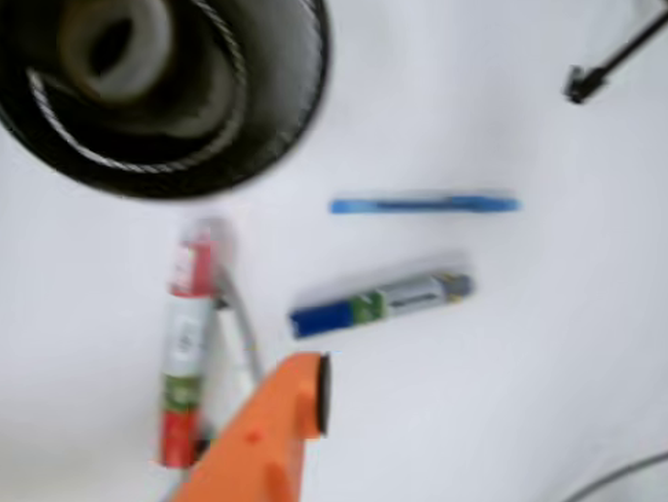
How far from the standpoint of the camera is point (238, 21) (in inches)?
8.22

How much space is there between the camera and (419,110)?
0.28 metres

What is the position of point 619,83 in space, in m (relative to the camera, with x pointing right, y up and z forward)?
(0.225, 0.133, 0.351)

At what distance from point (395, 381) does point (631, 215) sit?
266mm

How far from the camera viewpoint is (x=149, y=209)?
23.6 centimetres

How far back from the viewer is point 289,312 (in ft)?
0.92

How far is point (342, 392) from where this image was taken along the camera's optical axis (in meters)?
0.31

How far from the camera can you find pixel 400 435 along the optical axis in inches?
13.68

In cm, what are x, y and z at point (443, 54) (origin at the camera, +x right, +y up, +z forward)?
(6.7, 12.1, 28.2)

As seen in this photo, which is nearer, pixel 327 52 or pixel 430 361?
pixel 327 52

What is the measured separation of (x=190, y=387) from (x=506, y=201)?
0.24 meters

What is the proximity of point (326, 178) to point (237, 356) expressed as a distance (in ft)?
0.37

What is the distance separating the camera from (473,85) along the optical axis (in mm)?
297

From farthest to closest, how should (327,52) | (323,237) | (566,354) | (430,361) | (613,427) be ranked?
(613,427) > (566,354) > (430,361) > (323,237) > (327,52)

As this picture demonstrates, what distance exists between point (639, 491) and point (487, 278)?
0.43m

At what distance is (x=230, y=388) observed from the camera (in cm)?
27.8

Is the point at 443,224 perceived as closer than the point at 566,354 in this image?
Yes

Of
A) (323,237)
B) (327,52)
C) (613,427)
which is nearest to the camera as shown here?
(327,52)

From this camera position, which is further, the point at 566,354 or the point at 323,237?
the point at 566,354

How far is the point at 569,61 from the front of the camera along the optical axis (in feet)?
1.07

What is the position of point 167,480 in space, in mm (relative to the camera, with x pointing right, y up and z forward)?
(-93, -129, 276)

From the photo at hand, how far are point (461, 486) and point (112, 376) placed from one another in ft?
0.98

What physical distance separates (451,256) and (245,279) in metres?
0.14
